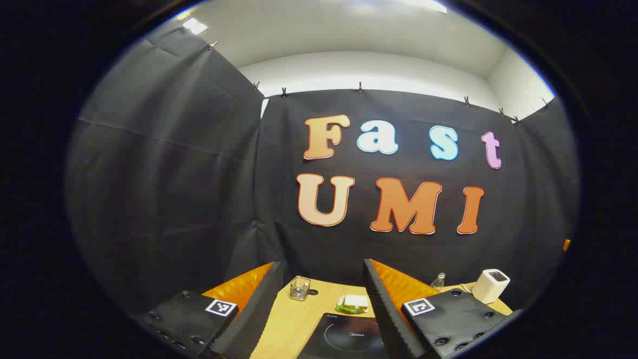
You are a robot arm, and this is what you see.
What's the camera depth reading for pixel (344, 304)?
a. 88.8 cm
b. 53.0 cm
b
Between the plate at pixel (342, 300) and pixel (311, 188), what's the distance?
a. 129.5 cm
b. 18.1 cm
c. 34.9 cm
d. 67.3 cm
d
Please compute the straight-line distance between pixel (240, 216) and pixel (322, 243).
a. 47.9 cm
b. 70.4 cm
a
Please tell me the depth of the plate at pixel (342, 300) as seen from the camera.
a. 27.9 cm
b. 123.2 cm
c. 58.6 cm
c
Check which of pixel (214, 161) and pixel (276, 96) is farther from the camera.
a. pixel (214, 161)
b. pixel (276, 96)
b
